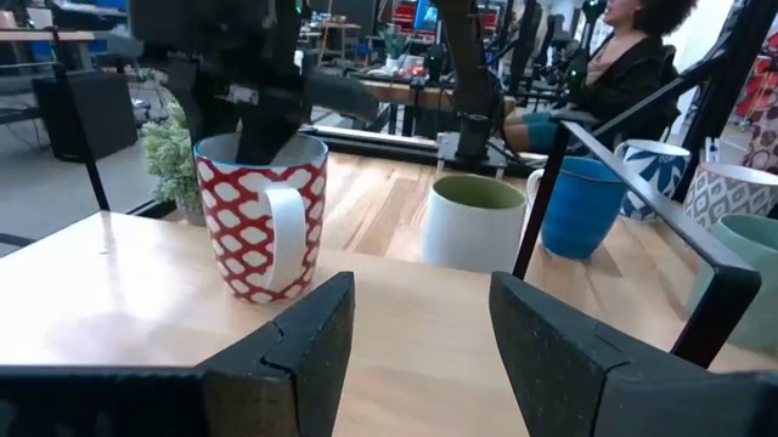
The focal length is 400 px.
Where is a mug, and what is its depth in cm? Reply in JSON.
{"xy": [263, 199], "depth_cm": 22.6}
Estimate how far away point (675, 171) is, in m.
0.535
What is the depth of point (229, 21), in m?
0.203
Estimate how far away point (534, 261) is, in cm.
45.3
